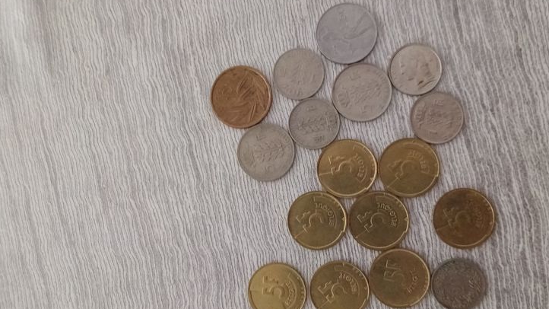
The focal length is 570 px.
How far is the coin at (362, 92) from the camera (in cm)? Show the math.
Edge pixels: (331, 92), (392, 92)
Actual size ≈ 2.5 cm
Apparent size = 392 - 331 = 61 px
Depth = focal length × actual size / apparent size = 570 × 2.5 / 61 = 23.4 cm
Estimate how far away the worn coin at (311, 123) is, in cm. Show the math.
Edge pixels: (314, 96), (314, 150)
Actual size ≈ 2.2 cm
Apparent size = 150 - 96 = 54 px
Depth = focal length × actual size / apparent size = 570 × 2.2 / 54 = 23.2 cm
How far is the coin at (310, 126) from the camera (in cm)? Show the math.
Edge pixels: (314, 97), (314, 150)
Actual size ≈ 2.2 cm
Apparent size = 150 - 97 = 53 px
Depth = focal length × actual size / apparent size = 570 × 2.2 / 53 = 23.7 cm
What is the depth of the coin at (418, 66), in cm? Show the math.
Edge pixels: (388, 69), (442, 69)
Actual size ≈ 2.3 cm
Apparent size = 442 - 388 = 54 px
Depth = focal length × actual size / apparent size = 570 × 2.3 / 54 = 24.3 cm
